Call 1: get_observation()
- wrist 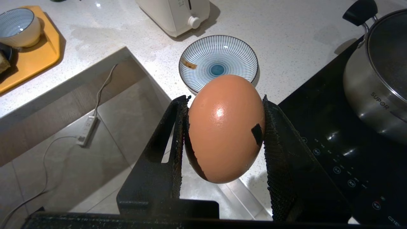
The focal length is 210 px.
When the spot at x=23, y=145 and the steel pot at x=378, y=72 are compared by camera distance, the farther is the spot at x=23, y=145.
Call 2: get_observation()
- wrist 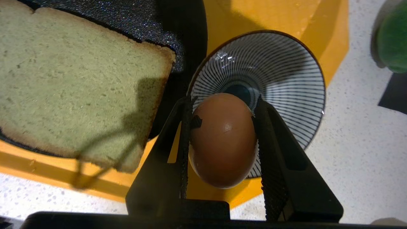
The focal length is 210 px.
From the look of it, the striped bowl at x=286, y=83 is eighteen centimetres from the camera.
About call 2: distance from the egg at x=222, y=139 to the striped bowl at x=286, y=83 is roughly ten centimetres
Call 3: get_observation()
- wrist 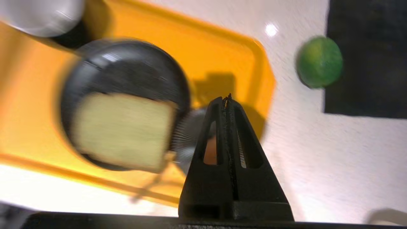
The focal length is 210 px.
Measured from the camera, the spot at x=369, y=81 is thirty-nine centimetres away.
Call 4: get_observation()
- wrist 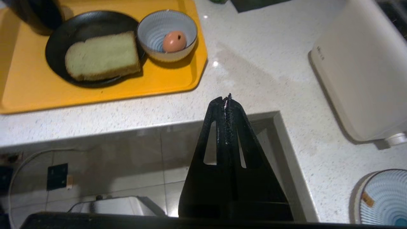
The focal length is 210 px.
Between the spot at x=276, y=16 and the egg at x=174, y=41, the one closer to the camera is the egg at x=174, y=41.
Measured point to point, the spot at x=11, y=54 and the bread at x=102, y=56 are twenty centimetres apart.
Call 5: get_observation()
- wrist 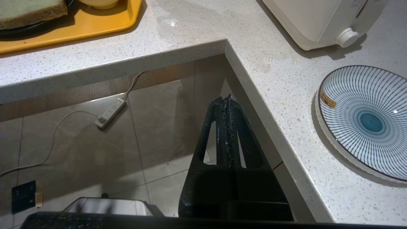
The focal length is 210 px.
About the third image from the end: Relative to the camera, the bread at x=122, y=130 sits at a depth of thirty centimetres.
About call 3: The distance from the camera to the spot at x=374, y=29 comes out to forty centimetres.
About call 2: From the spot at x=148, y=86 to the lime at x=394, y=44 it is twenty-five centimetres.
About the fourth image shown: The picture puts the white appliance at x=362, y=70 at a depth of thirty-three centimetres.
